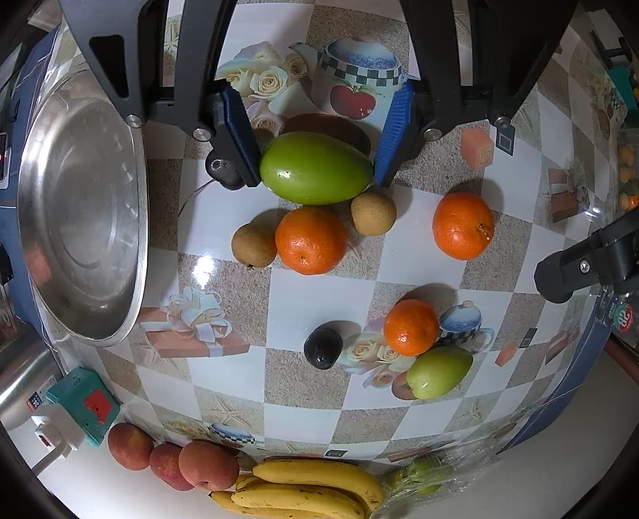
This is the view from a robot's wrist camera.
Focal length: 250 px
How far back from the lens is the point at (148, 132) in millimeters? 127
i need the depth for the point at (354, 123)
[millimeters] 131
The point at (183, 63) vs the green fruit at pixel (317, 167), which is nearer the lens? point at (183, 63)
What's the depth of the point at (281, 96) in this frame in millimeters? 126
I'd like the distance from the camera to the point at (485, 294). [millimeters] 162
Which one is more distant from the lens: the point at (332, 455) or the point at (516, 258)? point at (332, 455)
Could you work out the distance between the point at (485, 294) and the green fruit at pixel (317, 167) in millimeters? 164
